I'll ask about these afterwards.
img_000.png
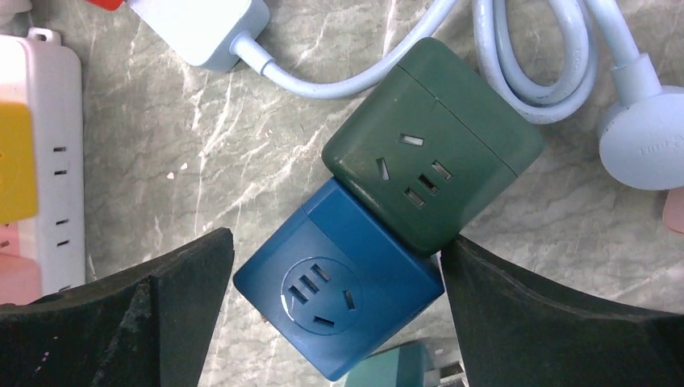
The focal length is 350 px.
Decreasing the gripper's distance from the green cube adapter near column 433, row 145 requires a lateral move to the right.
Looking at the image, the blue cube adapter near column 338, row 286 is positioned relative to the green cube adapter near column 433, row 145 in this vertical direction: down.
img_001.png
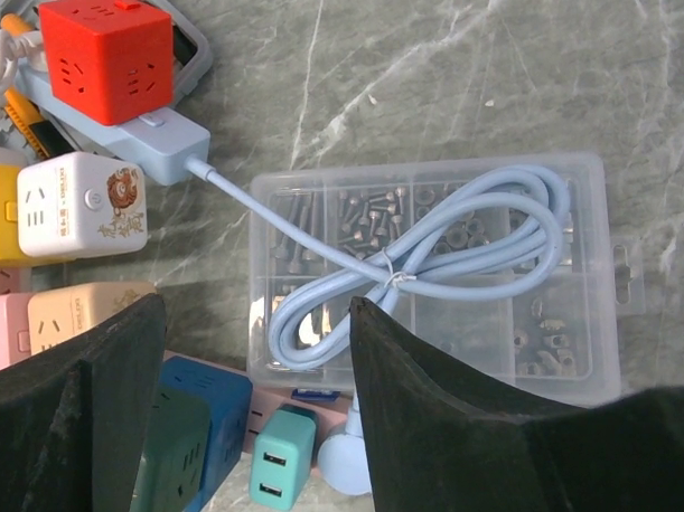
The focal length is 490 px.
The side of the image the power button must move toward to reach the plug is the right.
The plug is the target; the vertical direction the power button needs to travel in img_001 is down.
